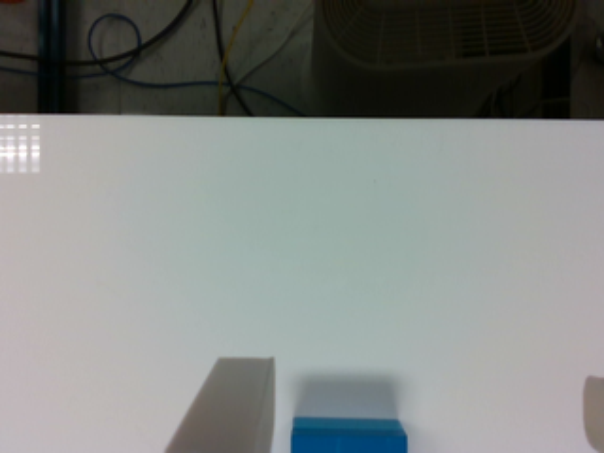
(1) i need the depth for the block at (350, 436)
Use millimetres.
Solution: about 340 mm
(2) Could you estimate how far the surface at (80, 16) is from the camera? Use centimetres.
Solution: about 130.8 cm
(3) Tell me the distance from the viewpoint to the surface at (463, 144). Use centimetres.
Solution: about 36.7 cm
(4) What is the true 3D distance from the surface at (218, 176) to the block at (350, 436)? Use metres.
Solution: about 0.177 m
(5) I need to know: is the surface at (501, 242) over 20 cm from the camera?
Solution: yep
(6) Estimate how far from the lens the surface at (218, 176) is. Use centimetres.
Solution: about 36.8 cm
